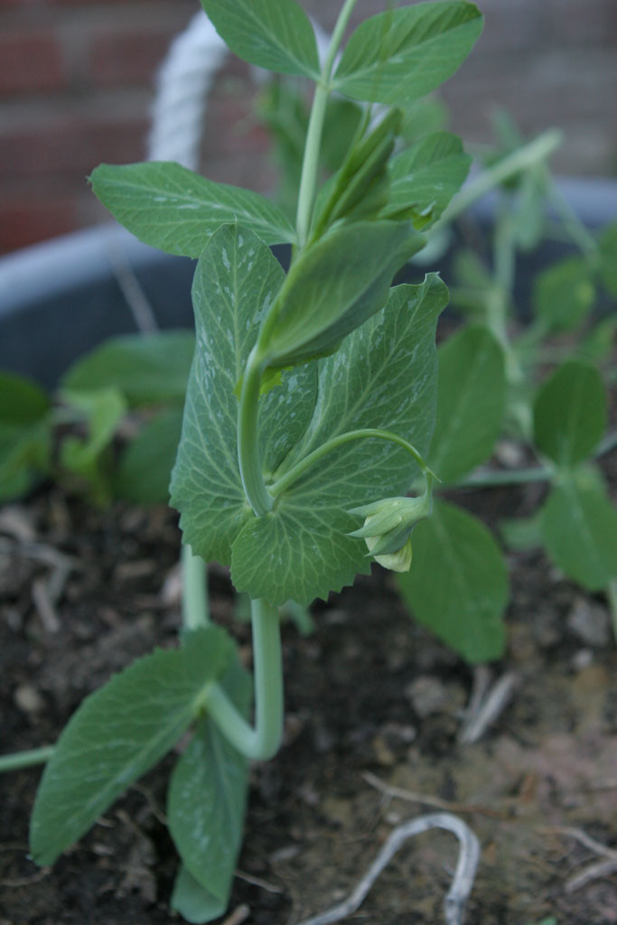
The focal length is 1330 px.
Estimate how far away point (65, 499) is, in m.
0.424
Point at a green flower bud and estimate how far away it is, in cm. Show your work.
Location: (392, 528)
Endpoints: (376, 561), (425, 491)
Size in the image = √((425 - 376)² + (561 - 491)²) = 85 px
True size ≈ 1.5 cm
Depth = focal length × true size / size in the image = 1330 × 1.5 / 85 = 23.5 cm
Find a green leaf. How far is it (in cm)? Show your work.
Location: (215, 399)
Endpoints: (215, 557), (245, 230)
Size in the image = √((245 - 215)² + (557 - 230)²) = 328 px
True size ≈ 6.1 cm
Depth = focal length × true size / size in the image = 1330 × 6.1 / 328 = 24.7 cm
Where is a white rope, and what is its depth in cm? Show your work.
Location: (185, 93)
Endpoints: (168, 160), (203, 14)
Size in the image = √((203 - 168)² + (160 - 14)²) = 150 px
True size ≈ 4.6 cm
Depth = focal length × true size / size in the image = 1330 × 4.6 / 150 = 40.8 cm
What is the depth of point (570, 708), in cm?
35.4
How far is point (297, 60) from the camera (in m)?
0.262
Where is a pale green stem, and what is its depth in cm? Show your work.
Location: (251, 438)
Endpoints: (251, 351), (258, 516)
Size in the image = √((258 - 251)² + (516 - 351)²) = 165 px
True size ≈ 2.8 cm
Depth = focal length × true size / size in the image = 1330 × 2.8 / 165 = 22.6 cm
